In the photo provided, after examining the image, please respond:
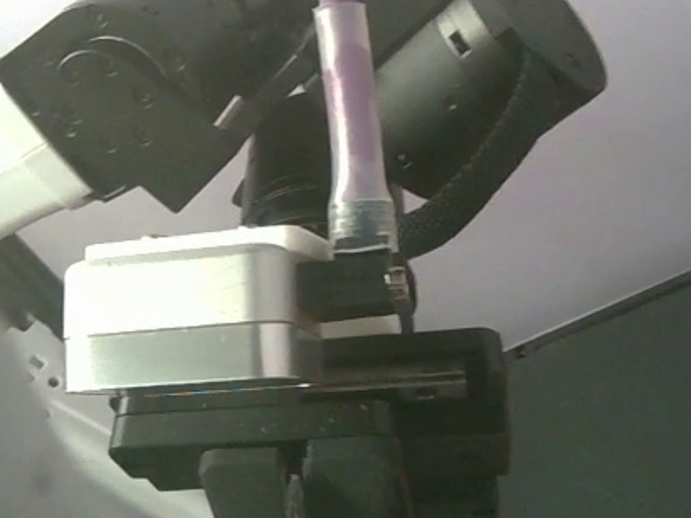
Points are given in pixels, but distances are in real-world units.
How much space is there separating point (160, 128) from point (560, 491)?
0.426 meters

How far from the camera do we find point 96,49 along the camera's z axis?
0.198 m

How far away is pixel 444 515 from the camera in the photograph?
0.206m

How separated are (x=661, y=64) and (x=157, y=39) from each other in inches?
18.82

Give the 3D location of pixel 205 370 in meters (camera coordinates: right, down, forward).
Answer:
(-0.024, 0.019, 0.123)

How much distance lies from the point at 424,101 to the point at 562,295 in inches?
20.57

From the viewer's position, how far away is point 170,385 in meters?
0.125

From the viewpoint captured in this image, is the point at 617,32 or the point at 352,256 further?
the point at 617,32

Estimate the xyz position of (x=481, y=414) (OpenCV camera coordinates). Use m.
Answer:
(0.033, 0.038, 0.183)

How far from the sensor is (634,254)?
65.3cm

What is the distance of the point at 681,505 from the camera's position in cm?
46.9

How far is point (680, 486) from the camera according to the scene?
47.8cm

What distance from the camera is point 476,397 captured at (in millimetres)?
181

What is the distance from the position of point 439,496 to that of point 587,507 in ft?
1.145

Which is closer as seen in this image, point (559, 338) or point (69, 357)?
point (69, 357)

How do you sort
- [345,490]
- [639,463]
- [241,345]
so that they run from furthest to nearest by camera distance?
[639,463]
[345,490]
[241,345]

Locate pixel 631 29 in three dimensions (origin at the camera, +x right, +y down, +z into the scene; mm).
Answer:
(216, -174, 553)

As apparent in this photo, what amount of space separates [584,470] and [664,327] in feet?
0.456

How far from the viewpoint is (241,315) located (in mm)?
122

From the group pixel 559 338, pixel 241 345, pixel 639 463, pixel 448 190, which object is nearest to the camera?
pixel 241 345

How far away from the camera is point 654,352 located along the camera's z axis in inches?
22.60

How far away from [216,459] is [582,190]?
0.519m
